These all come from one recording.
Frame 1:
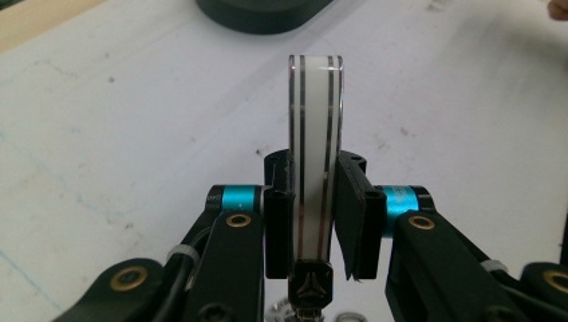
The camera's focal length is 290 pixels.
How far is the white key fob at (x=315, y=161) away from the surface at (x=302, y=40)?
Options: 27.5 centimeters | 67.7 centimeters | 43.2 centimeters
27.5 centimeters
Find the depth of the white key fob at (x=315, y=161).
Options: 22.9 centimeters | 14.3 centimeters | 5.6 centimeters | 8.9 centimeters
8.9 centimeters
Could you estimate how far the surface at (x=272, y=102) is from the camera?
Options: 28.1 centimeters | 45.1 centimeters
28.1 centimeters
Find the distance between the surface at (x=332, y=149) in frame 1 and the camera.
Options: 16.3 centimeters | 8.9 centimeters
8.9 centimeters
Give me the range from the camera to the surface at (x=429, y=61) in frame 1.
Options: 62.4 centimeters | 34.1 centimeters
34.1 centimeters
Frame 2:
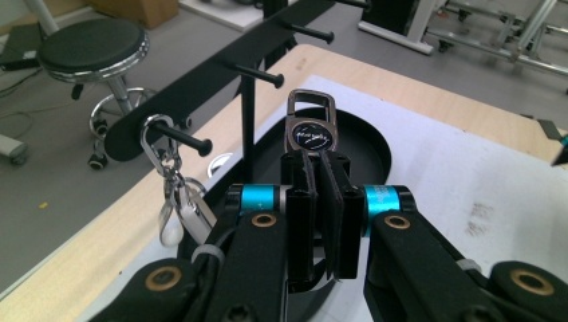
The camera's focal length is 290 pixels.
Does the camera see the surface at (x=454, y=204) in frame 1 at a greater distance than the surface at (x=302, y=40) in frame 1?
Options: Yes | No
No
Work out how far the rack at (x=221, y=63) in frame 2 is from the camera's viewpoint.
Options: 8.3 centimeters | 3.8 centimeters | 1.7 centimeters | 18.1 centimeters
18.1 centimeters
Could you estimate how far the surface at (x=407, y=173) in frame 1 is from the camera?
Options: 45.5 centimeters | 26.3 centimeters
26.3 centimeters
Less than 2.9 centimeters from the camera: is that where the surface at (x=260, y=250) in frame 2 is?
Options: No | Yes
No
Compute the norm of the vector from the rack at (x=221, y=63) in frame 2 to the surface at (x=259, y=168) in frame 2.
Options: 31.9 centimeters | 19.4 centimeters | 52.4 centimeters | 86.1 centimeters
19.4 centimeters
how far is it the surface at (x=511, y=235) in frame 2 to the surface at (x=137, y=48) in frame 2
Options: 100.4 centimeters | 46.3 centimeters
100.4 centimeters
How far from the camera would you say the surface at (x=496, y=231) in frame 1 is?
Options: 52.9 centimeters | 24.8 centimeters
24.8 centimeters
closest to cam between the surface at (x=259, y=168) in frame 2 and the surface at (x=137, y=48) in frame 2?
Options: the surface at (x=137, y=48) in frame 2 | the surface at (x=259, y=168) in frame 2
the surface at (x=259, y=168) in frame 2
